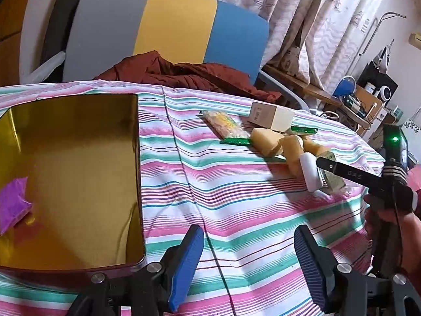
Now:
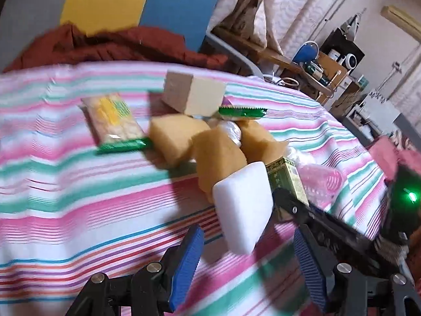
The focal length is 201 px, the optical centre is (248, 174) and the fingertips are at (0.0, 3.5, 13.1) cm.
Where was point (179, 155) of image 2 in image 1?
[272, 148]
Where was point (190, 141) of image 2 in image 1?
[278, 142]
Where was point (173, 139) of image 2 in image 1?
[269, 139]
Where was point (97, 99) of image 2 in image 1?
[213, 112]
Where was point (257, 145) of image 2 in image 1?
[313, 148]
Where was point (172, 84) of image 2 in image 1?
[258, 110]
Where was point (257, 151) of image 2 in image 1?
[313, 151]
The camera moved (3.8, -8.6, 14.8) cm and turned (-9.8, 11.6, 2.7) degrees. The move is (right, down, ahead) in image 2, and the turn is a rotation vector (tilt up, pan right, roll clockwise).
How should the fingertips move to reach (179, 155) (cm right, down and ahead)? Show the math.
Match in image 1: (272, 148)
Lens distortion: too large to triangulate
Depth by eye ~ 18.8 cm
Right of the camera ~ -6.7 cm
Down from the camera ~ -1.9 cm
From the fingertips = (right, down, depth) - fingertips = (-6.7, -1.9, 18.8) - (0.0, 3.5, 13.1) = (-6.7, -5.4, 5.7) cm
Between the fingers? no
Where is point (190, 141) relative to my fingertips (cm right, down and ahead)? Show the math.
Match in image 1: (278, 142)
Lens distortion: too large to triangulate
Depth by eye ~ 19.6 cm
Right of the camera ~ -5.8 cm
Down from the camera ~ -3.4 cm
From the fingertips = (right, down, depth) - fingertips = (-5.8, -3.4, 19.6) - (0.0, 3.5, 13.1) = (-5.8, -6.9, 6.5) cm
Between the fingers? no
